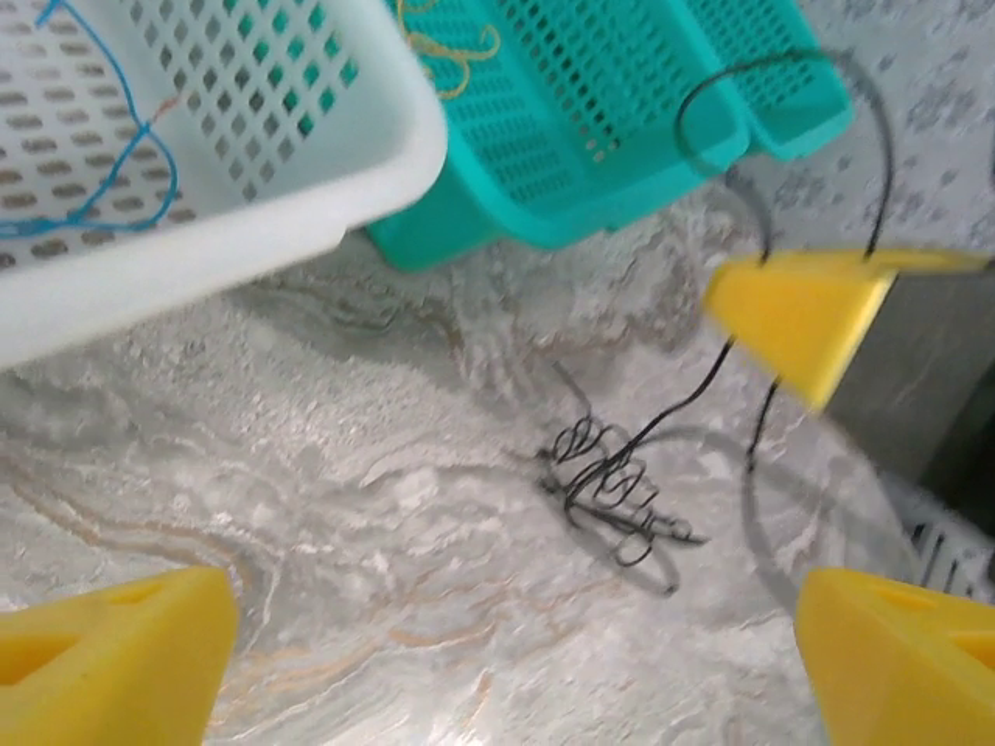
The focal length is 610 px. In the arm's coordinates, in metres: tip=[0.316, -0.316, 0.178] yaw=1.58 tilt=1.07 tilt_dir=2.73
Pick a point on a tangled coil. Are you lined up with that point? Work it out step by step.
Tangled coil: at (605, 491)
Where the gripper would land if lowered straight down: (233, 651)
Error right in the image ≈ 0.184 m
Error up in the image ≈ 0.089 m
Image right, in the arm's axes = (cos(yaw), sin(yaw)) = (cos(1.58), sin(1.58)) = (-0.009, 1.000)
Image up, in the arm's axes = (-sin(yaw), cos(yaw)) = (-1.000, -0.009)
Move = error right × image right + error up × image up = 0.184 × (-0.009, 1.000) + 0.089 × (-1.000, -0.009) = (-0.091, 0.183) m
Target = tip + move = (0.316, -0.316) + (-0.091, 0.183) = (0.225, -0.133) m
Distance to move = √((-0.091)² + 0.183²) = 0.204 m
Lined up (within 0.02 m)? 0.204 ≥ 0.02, so no
